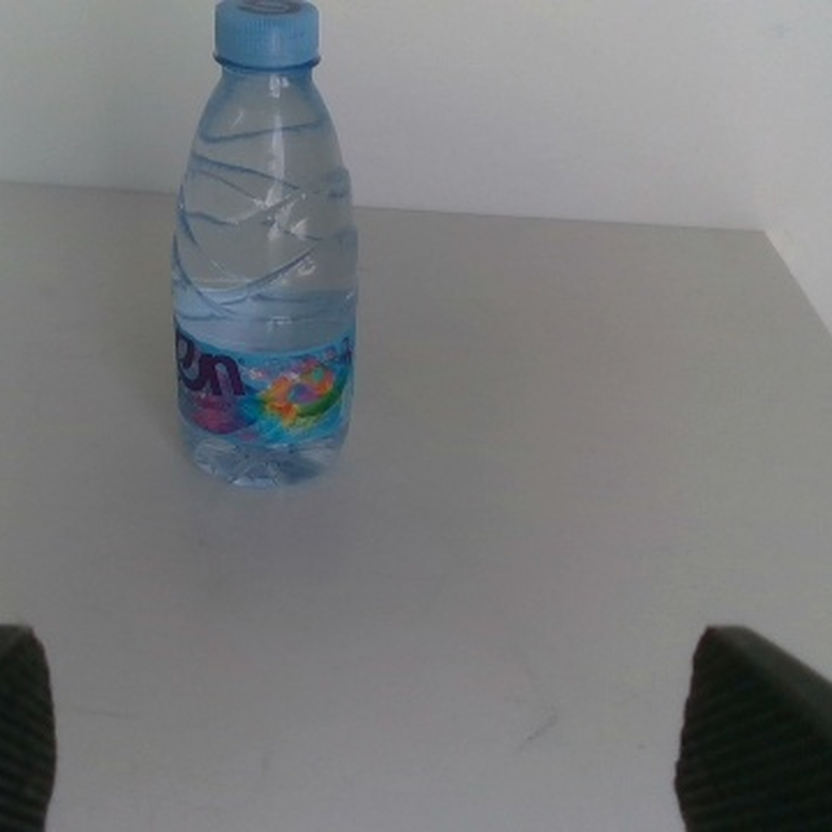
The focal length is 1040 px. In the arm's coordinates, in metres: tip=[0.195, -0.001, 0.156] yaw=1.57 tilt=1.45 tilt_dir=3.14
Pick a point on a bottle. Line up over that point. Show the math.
Bottle: pixel (264, 229)
Where the gripper would land: below the picture
Error right in the picture ≈ -0.023 m
Error up in the picture ≈ 0.234 m
Picture right, in the arm's axes = (cos(yaw), sin(yaw)) = (cos(1.57), sin(1.57)) = (0.001, 1.000)
Picture up, in the arm's axes = (-sin(yaw), cos(yaw)) = (-1.000, 0.001)
Move = error right * picture right + error up * picture up = -0.023 * (0.001, 1.000) + 0.234 * (-1.000, 0.001) = (-0.234, -0.023) m
Goal = tip + move = (0.195, -0.001) + (-0.234, -0.023) = (-0.039, -0.024) m
Distance to move = sqrt((-0.234)^2 + (-0.023)^2) = 0.235 m
Lined up already (within 0.02 m)? 0.235 >= 0.02, so no
